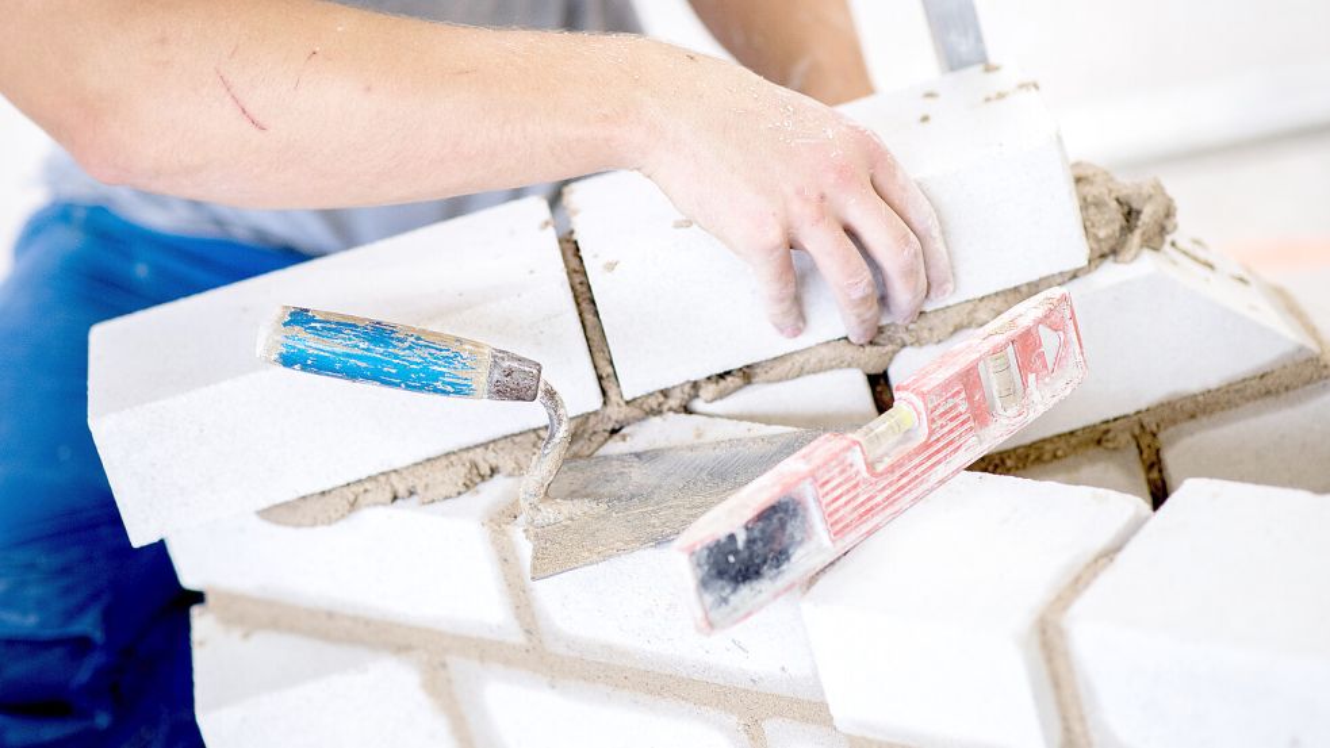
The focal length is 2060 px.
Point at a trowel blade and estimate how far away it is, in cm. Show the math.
Pixel: (643, 498)
Edges: (529, 539), (819, 433)
Apparent span = √((819 - 529)² + (539 - 433)²) = 309 px
Real span ≈ 13.9 cm
Distance = focal length × real span / apparent span = 2060 × 13.9 / 309 = 92.7 cm
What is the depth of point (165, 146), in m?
0.945
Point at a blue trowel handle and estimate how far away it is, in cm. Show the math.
Pixel: (394, 356)
Edges: (259, 332), (537, 383)
Apparent span = √((537 - 259)² + (383 - 332)²) = 283 px
Real span ≈ 12.3 cm
Distance = focal length × real span / apparent span = 2060 × 12.3 / 283 = 89.5 cm
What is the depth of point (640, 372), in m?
1.003
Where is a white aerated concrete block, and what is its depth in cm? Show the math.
Pixel: (723, 287)
Edges: (597, 307), (1064, 157)
Apparent span = √((1064 - 597)² + (307 - 157)²) = 490 px
Real span ≈ 23.5 cm
Distance = focal length × real span / apparent span = 2060 × 23.5 / 490 = 98.8 cm
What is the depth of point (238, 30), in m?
0.936
